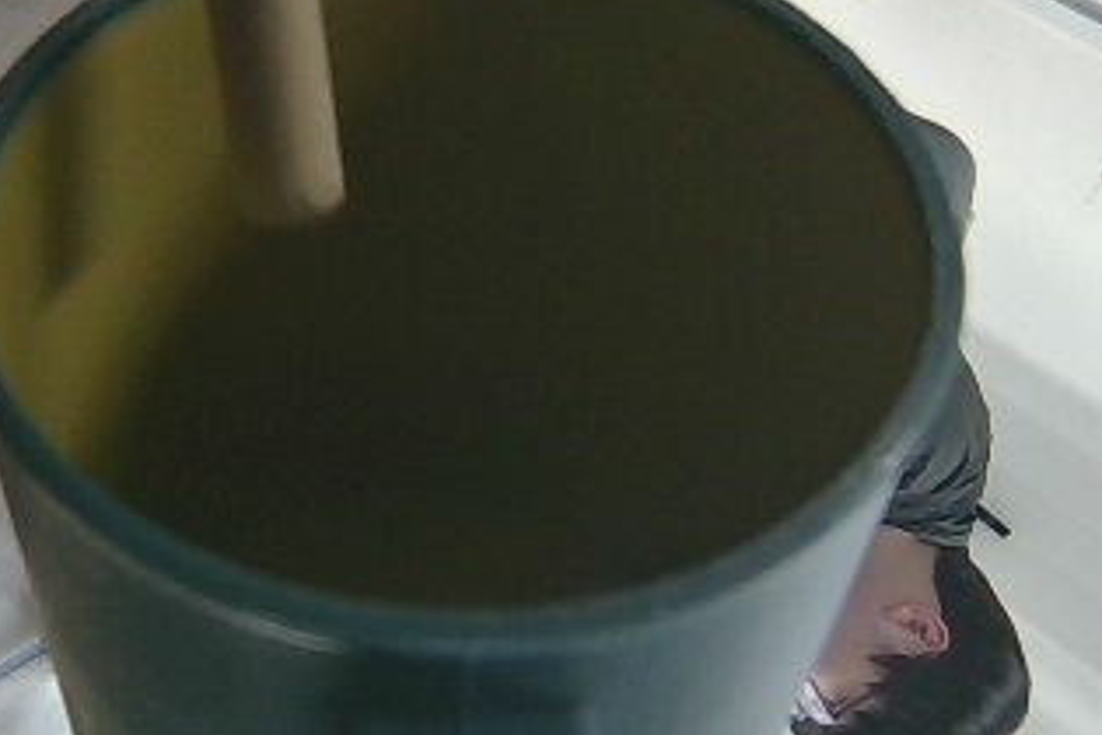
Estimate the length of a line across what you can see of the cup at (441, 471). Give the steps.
Real span ≈ 7.3 cm
Edges: (35, 596), (955, 315)
Span in the image = sqrt((955 - 35)^2 + (596 - 315)^2) = 962 px
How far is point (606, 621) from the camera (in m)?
0.099
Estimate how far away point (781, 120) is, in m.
0.144
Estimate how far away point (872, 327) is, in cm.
13.6
